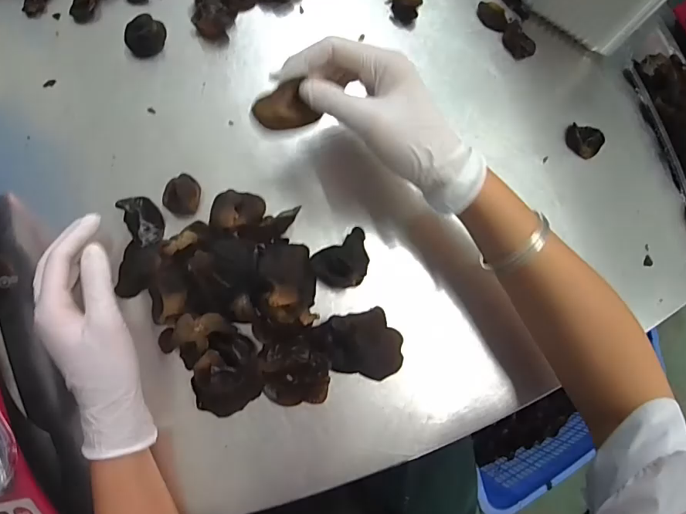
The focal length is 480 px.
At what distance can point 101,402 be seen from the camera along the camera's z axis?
0.843 feet

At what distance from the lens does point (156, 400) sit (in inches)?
13.21

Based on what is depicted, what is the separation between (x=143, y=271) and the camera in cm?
31.8

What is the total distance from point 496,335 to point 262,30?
32.2 cm

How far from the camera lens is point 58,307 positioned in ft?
0.848

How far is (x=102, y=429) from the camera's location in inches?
10.12

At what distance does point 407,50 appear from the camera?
0.404m

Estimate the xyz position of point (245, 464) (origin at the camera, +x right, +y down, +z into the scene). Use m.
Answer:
(-0.066, 0.153, 0.322)

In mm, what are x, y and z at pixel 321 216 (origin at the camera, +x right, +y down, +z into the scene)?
(-16, -31, 359)

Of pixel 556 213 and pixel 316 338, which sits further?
pixel 556 213

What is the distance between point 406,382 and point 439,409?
0.112 feet

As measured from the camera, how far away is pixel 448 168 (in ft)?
0.934

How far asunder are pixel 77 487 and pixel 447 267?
0.338 m

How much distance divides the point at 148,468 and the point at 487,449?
3.330 feet

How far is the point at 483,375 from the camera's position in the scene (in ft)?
1.179

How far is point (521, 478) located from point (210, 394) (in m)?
0.921

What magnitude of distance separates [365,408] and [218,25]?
1.105 ft

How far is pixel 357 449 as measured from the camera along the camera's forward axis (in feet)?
1.094

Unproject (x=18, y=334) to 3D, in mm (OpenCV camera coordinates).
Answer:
(-258, 62, 314)
